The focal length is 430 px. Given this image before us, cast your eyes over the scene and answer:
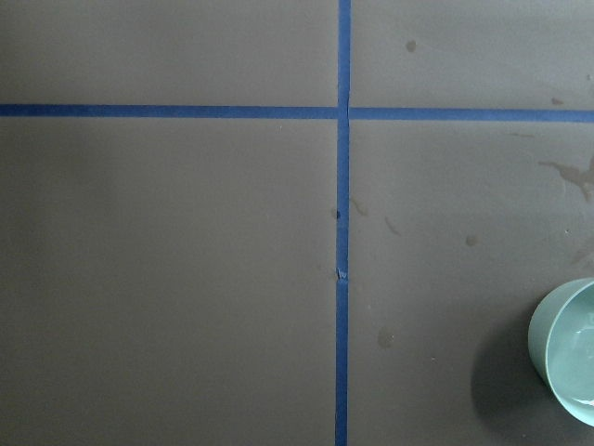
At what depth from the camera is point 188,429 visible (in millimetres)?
349

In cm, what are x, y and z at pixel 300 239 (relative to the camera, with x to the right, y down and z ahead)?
(0.2, 1.1, 34.9)

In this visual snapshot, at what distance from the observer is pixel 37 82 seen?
1.109 feet

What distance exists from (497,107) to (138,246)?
311mm

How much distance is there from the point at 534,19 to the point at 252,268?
12.04 inches

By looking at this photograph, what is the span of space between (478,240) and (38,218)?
0.354m

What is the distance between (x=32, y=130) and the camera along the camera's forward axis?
1.111 ft

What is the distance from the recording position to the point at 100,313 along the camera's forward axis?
344 millimetres

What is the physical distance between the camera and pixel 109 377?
0.346m

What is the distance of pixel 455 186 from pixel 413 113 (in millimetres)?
68

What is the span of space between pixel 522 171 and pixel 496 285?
0.096 metres

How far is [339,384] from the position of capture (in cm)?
35.3

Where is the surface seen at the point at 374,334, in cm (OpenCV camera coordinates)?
(6.3, 8.9, 35.4)

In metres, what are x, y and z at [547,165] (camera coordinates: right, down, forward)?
(0.205, -0.049, 0.355)

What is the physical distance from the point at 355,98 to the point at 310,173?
70 mm

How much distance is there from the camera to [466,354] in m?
0.356

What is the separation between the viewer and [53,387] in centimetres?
34.4

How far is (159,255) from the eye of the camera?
34.6cm
